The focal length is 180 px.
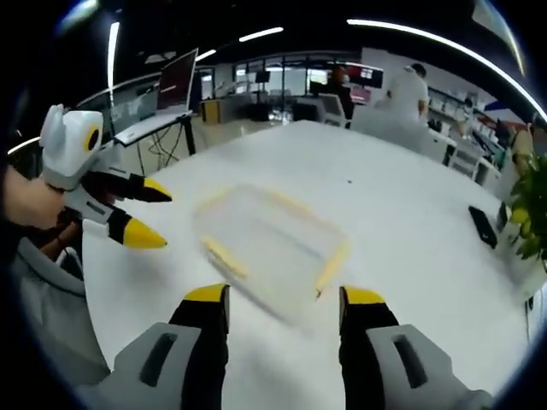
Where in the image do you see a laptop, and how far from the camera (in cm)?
[171,89], 52.4 cm

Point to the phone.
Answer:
(484, 225)

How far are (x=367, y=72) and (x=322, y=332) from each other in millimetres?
3505

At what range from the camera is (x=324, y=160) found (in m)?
0.52

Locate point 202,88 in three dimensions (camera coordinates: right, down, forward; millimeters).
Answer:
(-2248, -3397, 3957)

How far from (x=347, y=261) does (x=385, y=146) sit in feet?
2.35

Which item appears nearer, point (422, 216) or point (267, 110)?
point (422, 216)

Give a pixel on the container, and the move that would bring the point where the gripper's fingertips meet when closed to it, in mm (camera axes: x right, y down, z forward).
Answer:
(269, 240), offset (-29, -6, 143)

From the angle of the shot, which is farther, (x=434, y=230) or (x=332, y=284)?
(x=434, y=230)

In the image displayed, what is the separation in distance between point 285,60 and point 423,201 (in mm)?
5264

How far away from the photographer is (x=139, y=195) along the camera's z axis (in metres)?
0.18

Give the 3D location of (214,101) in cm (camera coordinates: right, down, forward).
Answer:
(-173.4, -278.9, 390.7)

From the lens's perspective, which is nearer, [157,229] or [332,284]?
[332,284]

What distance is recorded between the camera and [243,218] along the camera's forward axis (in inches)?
12.19

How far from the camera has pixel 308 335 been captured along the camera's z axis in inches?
6.26

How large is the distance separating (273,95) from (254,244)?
5.15m

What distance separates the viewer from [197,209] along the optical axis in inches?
12.84

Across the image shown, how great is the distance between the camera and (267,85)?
4261mm

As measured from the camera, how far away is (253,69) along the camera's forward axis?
4.17m

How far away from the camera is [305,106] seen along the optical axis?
3.94 metres
